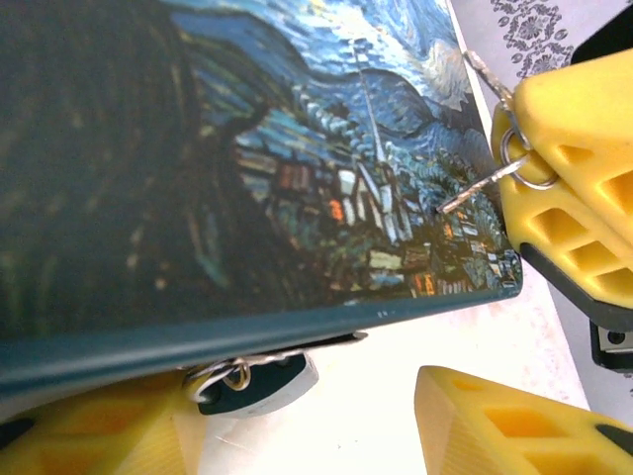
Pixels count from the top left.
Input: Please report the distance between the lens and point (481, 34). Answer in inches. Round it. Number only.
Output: 23
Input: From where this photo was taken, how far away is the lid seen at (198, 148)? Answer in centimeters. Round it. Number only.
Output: 4
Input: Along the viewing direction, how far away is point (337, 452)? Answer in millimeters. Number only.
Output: 139
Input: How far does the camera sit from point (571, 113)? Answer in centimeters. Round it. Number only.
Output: 8
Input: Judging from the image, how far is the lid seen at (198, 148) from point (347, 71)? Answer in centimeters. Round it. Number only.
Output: 3
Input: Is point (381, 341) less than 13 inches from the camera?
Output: yes
